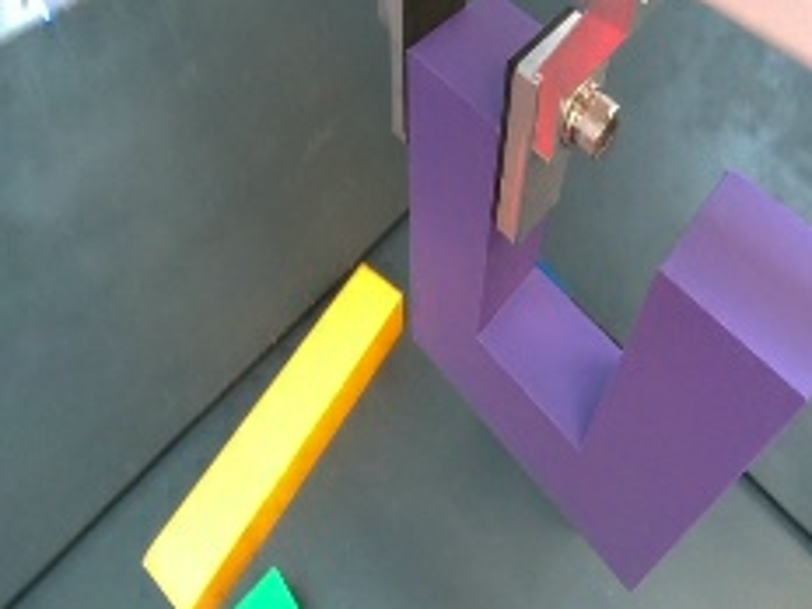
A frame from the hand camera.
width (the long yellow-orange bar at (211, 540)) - 0.050 meters
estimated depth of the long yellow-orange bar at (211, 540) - 0.315 meters
